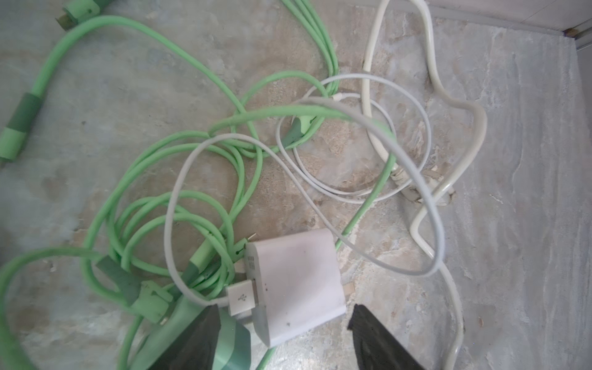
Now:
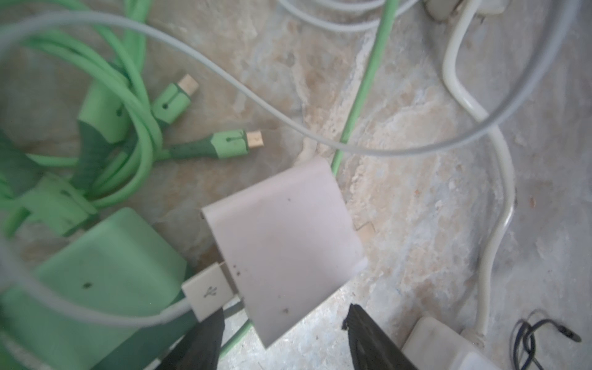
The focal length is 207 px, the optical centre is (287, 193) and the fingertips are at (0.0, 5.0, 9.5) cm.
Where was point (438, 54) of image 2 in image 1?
[408, 217]
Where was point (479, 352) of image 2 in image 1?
out of view
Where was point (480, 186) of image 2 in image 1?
[440, 309]
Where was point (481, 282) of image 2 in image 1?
out of view
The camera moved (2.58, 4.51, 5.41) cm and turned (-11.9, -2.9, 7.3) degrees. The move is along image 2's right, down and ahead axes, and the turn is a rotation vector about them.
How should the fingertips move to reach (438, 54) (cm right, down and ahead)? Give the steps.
In image 1: (408, 217)
Lens distortion: small, but non-square pixels can throw off triangulation
Depth by eye ≈ 12.3 cm
Right of the camera ≈ 9.0 cm
Down from the camera ≈ -7.7 cm
From the fingertips = (right, down, depth) - fingertips = (9.0, -7.7, 12.3) - (0.0, 5.0, 9.5) = (9.0, -12.7, 2.8) cm
Is that point where the fingertips would close? no
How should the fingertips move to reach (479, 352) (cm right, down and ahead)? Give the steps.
In image 1: out of view, so can't triangulate
Depth by eye ≈ 12.2 cm
Right of the camera ≈ 11.4 cm
Down from the camera ≈ 8.8 cm
From the fingertips = (right, down, depth) - fingertips = (11.4, 8.8, 12.2) - (0.0, 5.0, 9.5) = (11.4, 3.8, 2.7) cm
Is that point where the fingertips would close? no
